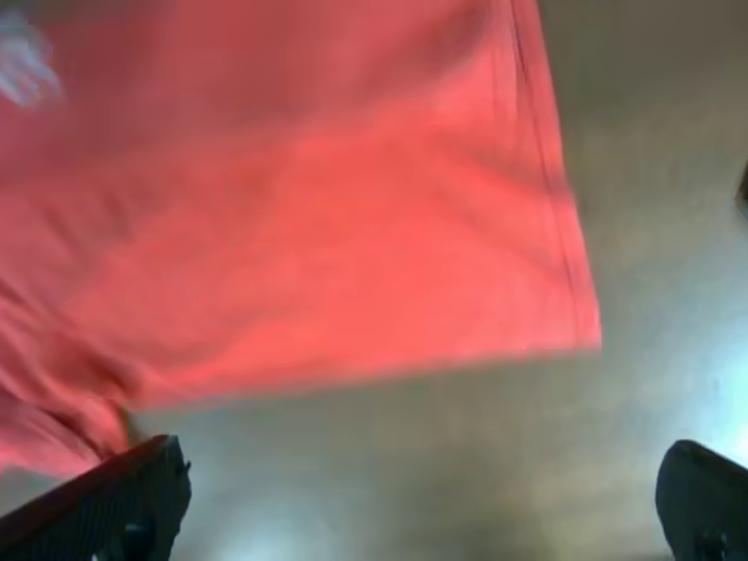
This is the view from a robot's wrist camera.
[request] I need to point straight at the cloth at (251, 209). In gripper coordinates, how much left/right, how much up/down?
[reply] 13.0 cm left / 3.9 cm down
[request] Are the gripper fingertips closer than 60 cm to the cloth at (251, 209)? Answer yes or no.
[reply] Yes
